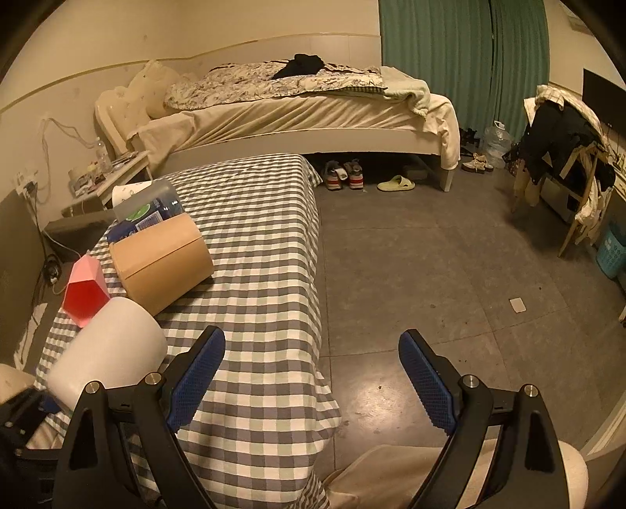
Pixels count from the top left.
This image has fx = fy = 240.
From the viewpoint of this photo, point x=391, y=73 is 1.389 metres away.
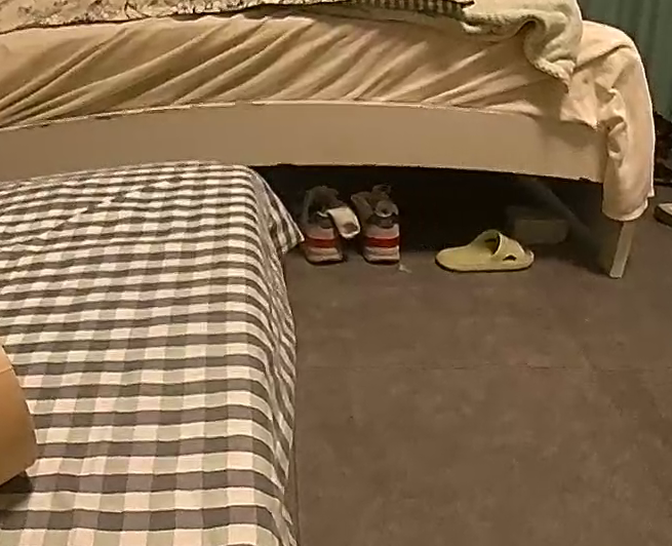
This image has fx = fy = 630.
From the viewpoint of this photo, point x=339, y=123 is 1.275 metres away.
